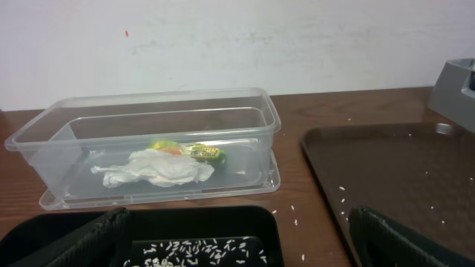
Check whether the brown tray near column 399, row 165 sits less than 0.6 m away from the jaw tips. yes
